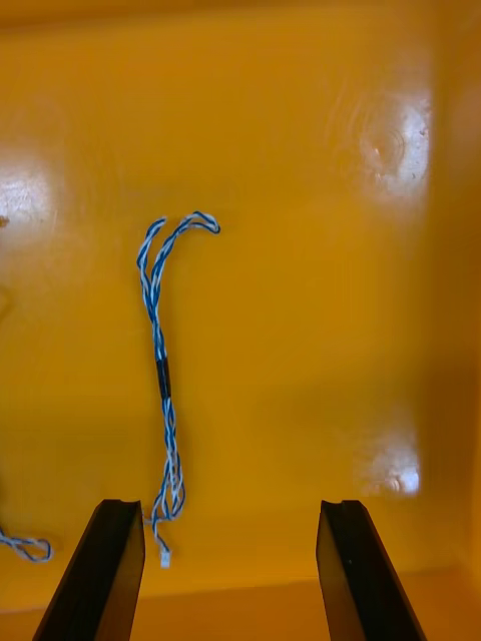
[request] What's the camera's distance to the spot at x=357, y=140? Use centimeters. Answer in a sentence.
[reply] Relative to the camera, the spot at x=357, y=140 sits at a depth of 15.6 centimeters.
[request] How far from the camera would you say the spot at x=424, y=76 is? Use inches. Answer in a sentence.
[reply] Looking through the camera, the spot at x=424, y=76 is about 6.0 inches away.
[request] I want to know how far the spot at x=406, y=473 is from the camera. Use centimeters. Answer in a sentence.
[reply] From where the picture was taken, the spot at x=406, y=473 is about 19.3 centimeters away.
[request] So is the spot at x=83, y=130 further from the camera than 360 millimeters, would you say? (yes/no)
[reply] no
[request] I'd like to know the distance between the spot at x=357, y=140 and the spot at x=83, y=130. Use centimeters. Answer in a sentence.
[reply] The actual distance between the spot at x=357, y=140 and the spot at x=83, y=130 is close to 10.8 centimeters.
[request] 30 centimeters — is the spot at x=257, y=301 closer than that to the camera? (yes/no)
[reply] yes
